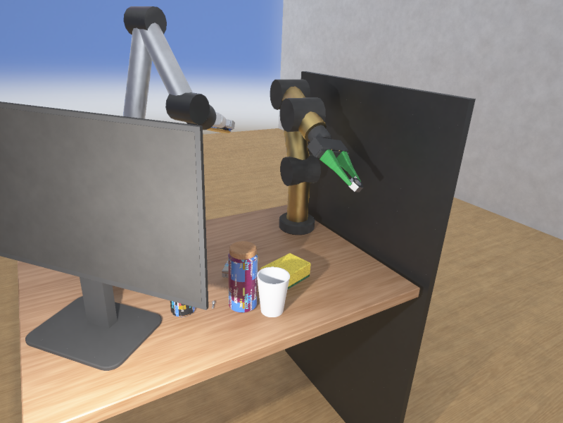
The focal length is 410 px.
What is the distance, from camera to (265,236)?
127.3cm

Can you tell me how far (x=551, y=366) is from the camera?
1809 mm

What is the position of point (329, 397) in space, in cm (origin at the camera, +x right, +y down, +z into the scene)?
(18.4, 70.8, 156.3)

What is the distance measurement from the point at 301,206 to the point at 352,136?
0.862 feet

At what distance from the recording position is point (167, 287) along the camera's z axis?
28.65 inches

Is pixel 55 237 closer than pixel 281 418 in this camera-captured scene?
Yes

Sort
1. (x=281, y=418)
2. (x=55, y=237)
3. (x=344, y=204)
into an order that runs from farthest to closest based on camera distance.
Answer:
(x=281, y=418)
(x=344, y=204)
(x=55, y=237)

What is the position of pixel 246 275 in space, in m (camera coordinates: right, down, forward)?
(-0.074, 0.136, 0.876)

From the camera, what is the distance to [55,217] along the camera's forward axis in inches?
29.79

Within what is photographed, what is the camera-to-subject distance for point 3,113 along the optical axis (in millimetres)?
706

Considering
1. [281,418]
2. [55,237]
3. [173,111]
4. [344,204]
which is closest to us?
[55,237]

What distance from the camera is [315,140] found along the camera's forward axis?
1.022m

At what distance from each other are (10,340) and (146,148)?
1.681m

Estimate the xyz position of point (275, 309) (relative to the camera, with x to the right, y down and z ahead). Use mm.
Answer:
(-13, 216, 900)

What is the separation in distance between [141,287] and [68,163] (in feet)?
0.820

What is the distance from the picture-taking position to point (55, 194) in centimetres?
73.5

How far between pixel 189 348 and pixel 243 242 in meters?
0.245

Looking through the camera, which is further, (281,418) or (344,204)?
(281,418)

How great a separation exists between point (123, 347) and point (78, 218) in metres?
0.261

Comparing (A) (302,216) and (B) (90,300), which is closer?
(B) (90,300)

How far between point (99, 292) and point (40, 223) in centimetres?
17.0

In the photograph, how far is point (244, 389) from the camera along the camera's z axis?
1.619 m

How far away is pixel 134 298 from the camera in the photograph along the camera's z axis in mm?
951
